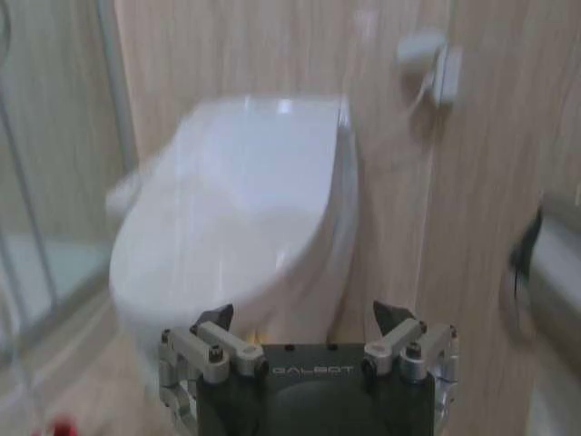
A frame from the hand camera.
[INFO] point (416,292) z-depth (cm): 98.0
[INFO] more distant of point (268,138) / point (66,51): point (66,51)
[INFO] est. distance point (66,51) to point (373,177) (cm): 98.8
